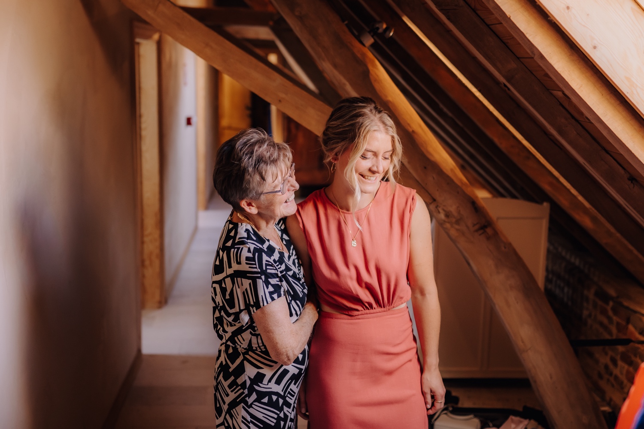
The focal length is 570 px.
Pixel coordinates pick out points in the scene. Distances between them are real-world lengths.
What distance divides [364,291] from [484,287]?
3.33 ft

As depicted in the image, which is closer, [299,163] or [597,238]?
[597,238]

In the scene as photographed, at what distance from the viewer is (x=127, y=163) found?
124 inches

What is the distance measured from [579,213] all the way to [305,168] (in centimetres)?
625

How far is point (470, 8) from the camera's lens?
5.83ft

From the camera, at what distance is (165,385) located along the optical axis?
11.0 feet

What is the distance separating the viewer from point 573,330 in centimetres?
388

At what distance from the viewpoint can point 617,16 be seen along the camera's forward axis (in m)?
1.41

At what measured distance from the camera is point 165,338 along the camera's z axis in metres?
4.05

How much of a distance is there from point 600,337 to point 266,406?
2599 millimetres

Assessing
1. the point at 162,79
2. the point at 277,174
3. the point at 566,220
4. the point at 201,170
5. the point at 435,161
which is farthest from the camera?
the point at 201,170

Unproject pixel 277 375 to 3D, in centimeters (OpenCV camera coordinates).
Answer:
(-13, 47, 166)

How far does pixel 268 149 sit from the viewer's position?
1.55 m

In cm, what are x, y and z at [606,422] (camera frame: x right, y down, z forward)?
(139, 102, 280)

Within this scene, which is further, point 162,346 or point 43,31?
point 162,346

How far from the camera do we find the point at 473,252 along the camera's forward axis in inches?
97.0

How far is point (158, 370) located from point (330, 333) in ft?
7.15

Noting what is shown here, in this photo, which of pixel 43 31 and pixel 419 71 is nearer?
pixel 43 31

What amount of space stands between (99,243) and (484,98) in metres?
1.97

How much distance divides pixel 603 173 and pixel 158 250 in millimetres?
3425

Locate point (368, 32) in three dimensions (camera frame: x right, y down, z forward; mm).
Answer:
(218, -860, 2705)

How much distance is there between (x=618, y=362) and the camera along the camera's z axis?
10.6 ft

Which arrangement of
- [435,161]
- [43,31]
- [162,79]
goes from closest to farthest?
[43,31] → [435,161] → [162,79]
